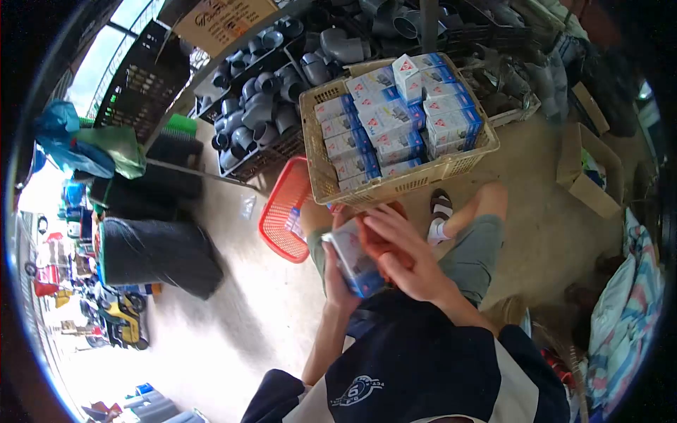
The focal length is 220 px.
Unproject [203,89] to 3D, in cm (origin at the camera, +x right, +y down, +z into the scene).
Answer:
(-48.6, -44.0, 53.9)

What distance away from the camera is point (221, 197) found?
1365 millimetres

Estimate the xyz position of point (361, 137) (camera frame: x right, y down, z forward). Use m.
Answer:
(0.056, -0.237, 0.628)

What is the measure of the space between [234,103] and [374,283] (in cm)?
117.1

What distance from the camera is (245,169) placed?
1.093 meters

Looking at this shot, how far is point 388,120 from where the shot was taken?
0.513 meters

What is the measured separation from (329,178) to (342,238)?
12.92 inches

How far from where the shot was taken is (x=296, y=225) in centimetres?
113.5

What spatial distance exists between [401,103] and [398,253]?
431mm

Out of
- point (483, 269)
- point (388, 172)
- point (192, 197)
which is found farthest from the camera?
point (192, 197)

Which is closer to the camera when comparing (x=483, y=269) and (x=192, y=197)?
(x=483, y=269)

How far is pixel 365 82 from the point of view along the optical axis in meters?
0.535

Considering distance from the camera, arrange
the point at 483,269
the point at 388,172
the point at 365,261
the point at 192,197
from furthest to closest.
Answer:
1. the point at 192,197
2. the point at 388,172
3. the point at 483,269
4. the point at 365,261

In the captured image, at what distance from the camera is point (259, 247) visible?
49.28 inches

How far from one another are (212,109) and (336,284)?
4.655ft

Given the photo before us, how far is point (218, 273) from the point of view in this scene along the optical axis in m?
1.357

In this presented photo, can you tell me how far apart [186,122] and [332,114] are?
1.444 m

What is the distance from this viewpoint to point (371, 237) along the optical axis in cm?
27.9

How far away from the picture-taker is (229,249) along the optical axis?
133.1cm

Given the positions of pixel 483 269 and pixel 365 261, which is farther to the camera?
pixel 483 269

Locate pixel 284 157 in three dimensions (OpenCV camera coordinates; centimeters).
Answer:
(-29.4, -29.1, 103.3)

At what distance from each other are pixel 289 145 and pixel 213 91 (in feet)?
1.519
